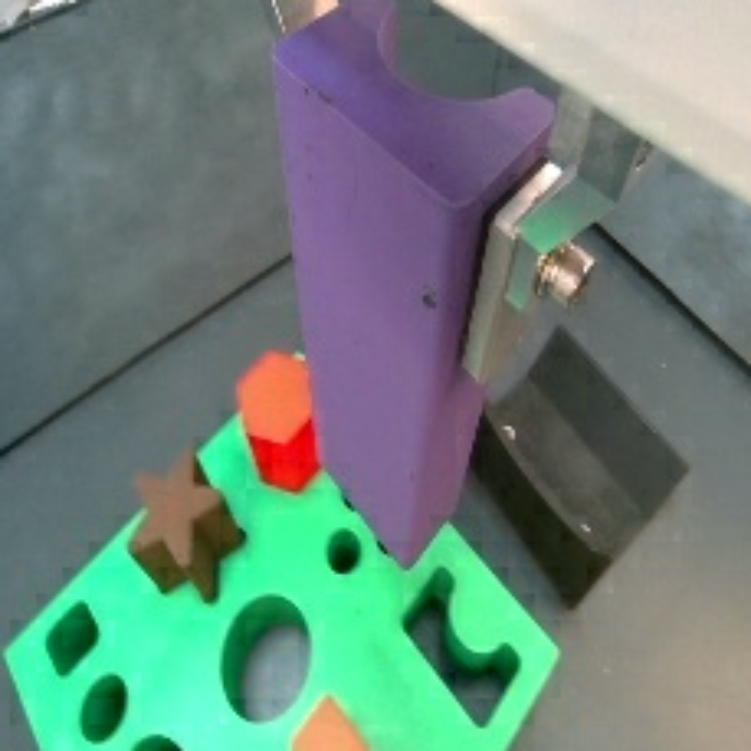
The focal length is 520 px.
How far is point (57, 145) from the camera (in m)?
0.406
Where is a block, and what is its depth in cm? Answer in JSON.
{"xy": [273, 398], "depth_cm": 30.8}
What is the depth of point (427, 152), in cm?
11.1
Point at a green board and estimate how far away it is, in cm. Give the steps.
Location: (119, 673)
Edges: (57, 598), (513, 598)
Size in the image = 513 − 57 = 456 px
True size ≈ 27.5 cm
Distance = focal length × true size / size in the image = 520 × 27.5 / 456 = 31.4 cm
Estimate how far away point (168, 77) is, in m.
0.433
